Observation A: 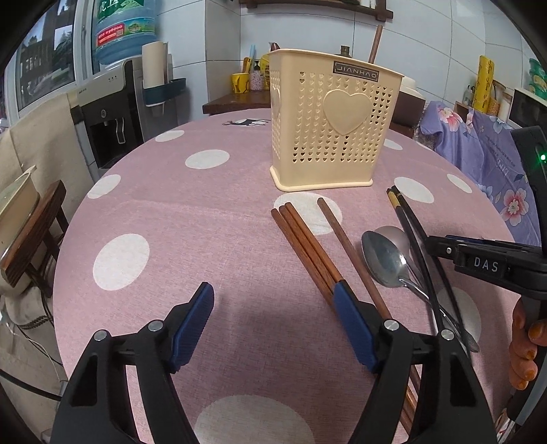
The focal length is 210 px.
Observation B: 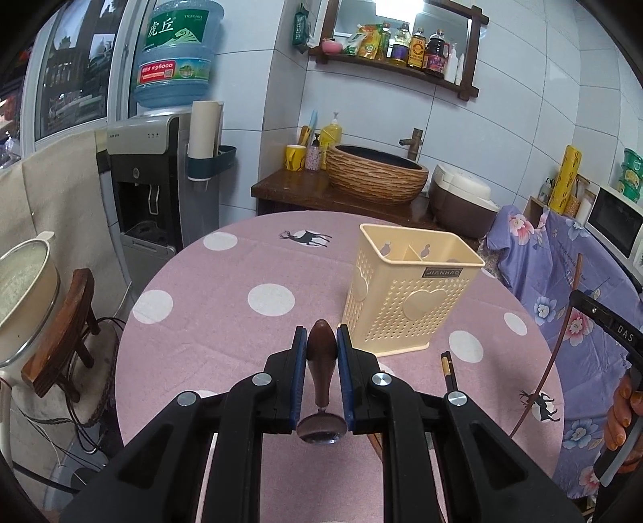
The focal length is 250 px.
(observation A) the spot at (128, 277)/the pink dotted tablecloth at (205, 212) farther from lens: The pink dotted tablecloth at (205, 212).
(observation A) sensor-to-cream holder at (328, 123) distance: 0.188 m.
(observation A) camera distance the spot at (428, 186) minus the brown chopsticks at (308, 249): 0.104 m.
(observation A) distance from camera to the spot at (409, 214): 0.209 m.
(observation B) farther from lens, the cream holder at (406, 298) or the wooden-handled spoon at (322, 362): The cream holder.
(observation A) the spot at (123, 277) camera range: 0.149 m.
